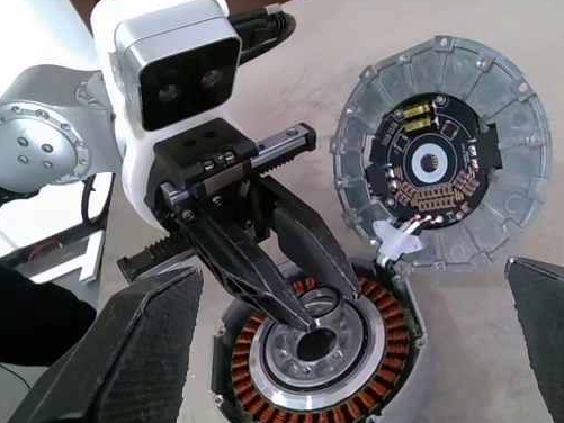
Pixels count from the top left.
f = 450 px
- What width must the gripper clear to close on the silvery-grey segmented spoked rotor located at (440, 146)? (Unit: m)
- Approximately 0.084 metres.
- Camera distance of the silvery-grey segmented spoked rotor located at (440, 146)? (Unit: m)
- The silvery-grey segmented spoked rotor located at (440, 146) sits about 0.173 metres away.
